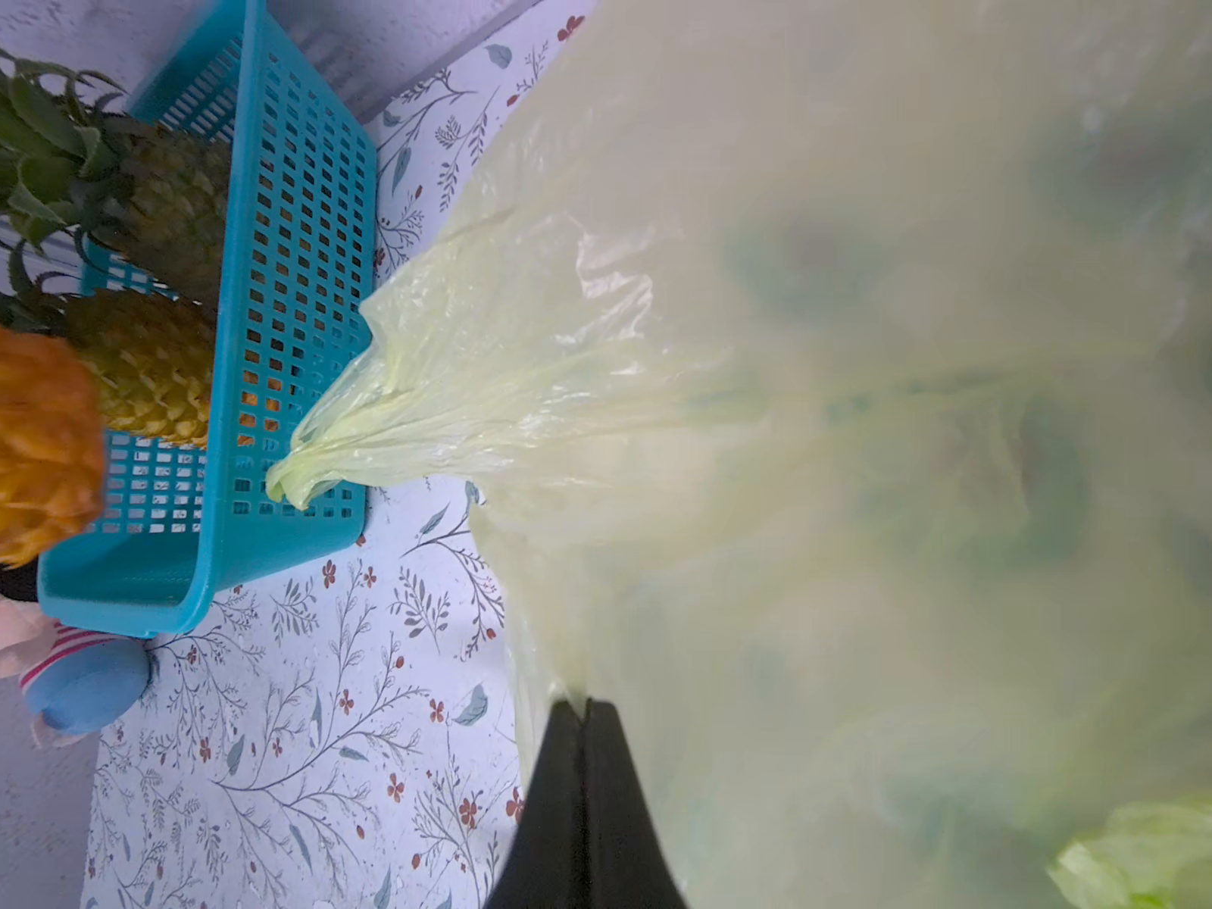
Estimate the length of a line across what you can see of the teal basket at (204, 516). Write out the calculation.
True size ≈ 31.4 cm
Opposite edges: (185, 630), (297, 48)
Size in the image = sqrt((297 - 185)^2 + (630 - 48)^2) = 593 px
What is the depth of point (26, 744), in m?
0.539
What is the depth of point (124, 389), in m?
0.286
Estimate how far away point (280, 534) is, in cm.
27.2
